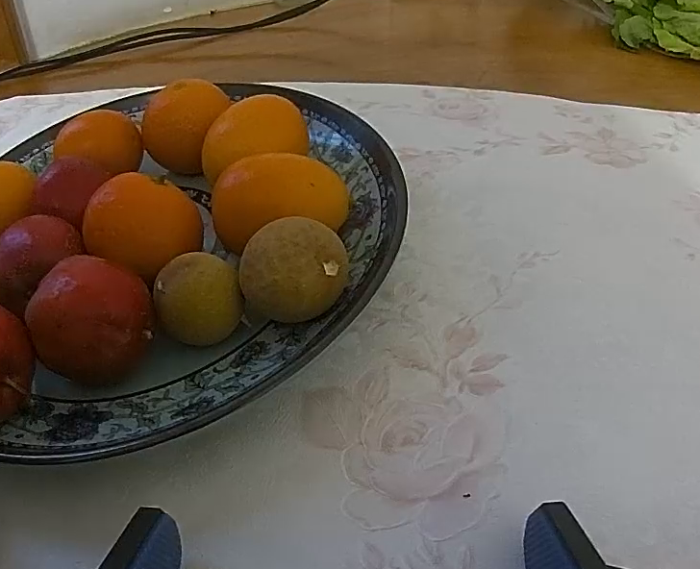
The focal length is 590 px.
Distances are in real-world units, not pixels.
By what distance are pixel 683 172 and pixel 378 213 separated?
0.147 metres

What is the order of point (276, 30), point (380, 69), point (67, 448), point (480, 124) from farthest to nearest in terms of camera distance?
1. point (276, 30)
2. point (380, 69)
3. point (480, 124)
4. point (67, 448)

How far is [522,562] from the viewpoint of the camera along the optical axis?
0.367 ft

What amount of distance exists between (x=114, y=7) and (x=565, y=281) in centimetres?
46.0

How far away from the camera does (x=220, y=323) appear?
14.4cm

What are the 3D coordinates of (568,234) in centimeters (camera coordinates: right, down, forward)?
(7.5, -1.9, 19.5)

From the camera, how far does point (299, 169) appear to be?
0.168 metres

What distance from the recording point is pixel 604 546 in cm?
11.3

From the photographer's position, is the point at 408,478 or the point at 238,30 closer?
the point at 408,478

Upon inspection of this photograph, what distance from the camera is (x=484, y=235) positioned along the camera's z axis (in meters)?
0.196

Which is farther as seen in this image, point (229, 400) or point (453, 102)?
point (453, 102)

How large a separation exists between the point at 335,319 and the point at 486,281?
56 mm

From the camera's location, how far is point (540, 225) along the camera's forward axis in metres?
0.199

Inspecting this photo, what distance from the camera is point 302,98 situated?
0.225m

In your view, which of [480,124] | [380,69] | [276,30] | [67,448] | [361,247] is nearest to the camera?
[67,448]

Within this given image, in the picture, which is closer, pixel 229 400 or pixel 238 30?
pixel 229 400

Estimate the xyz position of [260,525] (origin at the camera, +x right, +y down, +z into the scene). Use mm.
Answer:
(-20, 53, 122)

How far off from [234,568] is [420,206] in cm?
13.9

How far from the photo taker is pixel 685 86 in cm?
33.2

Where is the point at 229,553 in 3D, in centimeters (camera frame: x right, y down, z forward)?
(-2.6, 5.8, 11.7)

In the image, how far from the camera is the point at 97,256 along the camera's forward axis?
154 mm

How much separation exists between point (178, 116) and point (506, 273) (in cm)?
12.6

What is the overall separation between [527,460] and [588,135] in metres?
0.176
